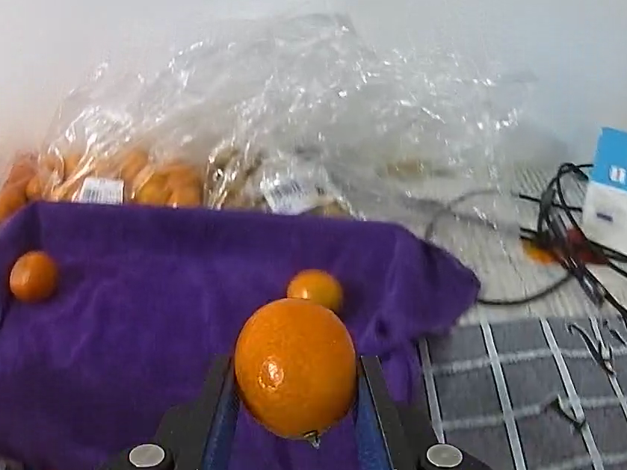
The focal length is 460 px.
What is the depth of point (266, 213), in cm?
33.3
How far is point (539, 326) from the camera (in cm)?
26.8
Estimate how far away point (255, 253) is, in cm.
33.6
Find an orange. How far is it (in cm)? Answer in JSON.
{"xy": [296, 376], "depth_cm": 10.2}
